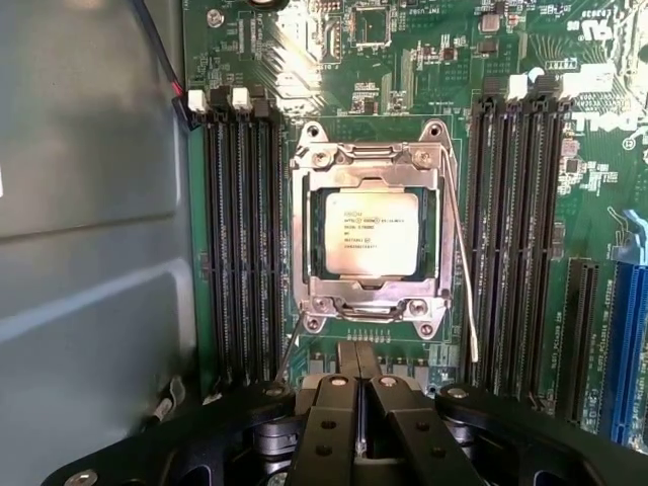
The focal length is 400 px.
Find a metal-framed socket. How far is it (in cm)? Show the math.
Position in the image: (370, 162)
Edge pixels: (376, 144), (379, 322)
Span in the image = √((379 - 376)² + (322 - 144)²) = 178 px
Real span ≈ 8.4 cm
Depth = focal length × real span / span in the image = 400 × 8.4 / 178 = 18.9 cm
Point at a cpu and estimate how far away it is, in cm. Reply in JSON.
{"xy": [372, 232], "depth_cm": 18.6}
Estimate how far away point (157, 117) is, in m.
0.176
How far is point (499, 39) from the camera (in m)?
0.173
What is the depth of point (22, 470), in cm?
11.2
